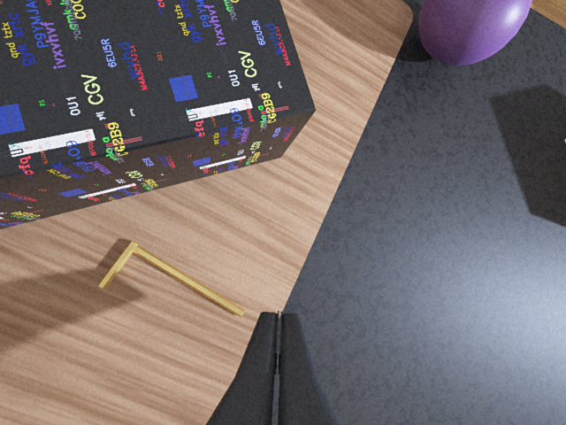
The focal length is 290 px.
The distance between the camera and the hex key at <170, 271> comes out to 14.2 cm.
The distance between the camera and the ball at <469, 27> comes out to 15.7 cm.
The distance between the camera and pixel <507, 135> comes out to 20.8 cm.
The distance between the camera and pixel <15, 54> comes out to 8.6 cm.
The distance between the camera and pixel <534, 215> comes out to 20.5 cm.
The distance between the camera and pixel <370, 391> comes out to 16.3 cm.
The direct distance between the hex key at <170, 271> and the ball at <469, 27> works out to 20.3 cm.
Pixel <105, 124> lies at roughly 9.0 cm from the camera.
